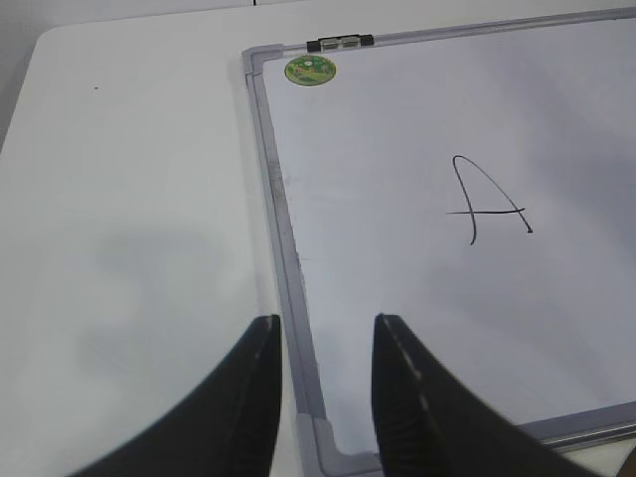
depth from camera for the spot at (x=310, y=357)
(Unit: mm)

318 millimeters

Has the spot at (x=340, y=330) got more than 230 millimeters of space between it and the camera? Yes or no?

yes

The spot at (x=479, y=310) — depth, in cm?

33.9 centimeters

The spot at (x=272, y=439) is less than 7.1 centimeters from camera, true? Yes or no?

no

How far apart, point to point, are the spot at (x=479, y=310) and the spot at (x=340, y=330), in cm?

9.8 centimeters

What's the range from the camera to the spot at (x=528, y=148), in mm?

433 millimeters

